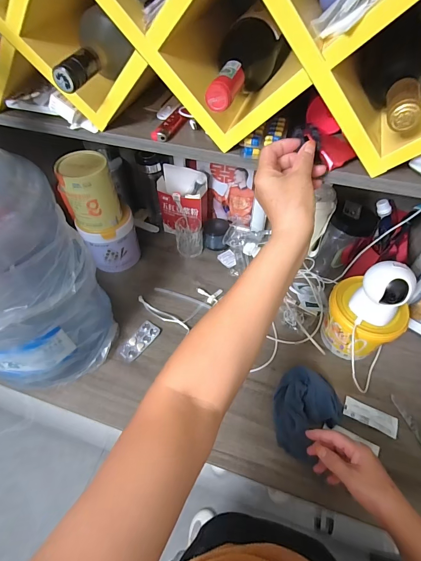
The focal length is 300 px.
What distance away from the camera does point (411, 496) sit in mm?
510

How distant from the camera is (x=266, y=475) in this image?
49.6 centimetres

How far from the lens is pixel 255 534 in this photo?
44.9cm

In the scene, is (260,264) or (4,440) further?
(4,440)

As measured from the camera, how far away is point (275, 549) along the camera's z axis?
40.0 centimetres

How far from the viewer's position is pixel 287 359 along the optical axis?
621 millimetres

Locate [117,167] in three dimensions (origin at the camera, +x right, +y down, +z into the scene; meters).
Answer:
(-0.245, -0.300, 0.793)

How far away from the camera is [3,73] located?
0.41 metres

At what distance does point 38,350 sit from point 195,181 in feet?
1.60

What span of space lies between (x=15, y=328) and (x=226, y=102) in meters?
0.40

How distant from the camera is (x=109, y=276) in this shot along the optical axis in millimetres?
751

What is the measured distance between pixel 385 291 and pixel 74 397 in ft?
1.89

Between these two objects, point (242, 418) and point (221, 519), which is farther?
point (242, 418)

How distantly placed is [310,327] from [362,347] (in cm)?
12.0

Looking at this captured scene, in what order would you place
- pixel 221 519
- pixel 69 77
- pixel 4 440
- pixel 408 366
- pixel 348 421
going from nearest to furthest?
pixel 69 77 → pixel 221 519 → pixel 348 421 → pixel 408 366 → pixel 4 440

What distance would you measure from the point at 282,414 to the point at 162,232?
55.8cm

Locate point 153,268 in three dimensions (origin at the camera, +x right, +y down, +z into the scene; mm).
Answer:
(-146, -31, 773)

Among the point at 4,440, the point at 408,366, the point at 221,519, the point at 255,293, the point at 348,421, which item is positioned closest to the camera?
the point at 255,293

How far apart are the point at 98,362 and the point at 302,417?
40.3 cm

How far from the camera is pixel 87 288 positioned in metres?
0.50

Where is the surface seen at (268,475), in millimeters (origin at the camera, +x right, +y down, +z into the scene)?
(96, 322, 495)

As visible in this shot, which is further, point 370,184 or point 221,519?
point 221,519

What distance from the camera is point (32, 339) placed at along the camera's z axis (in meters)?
0.45
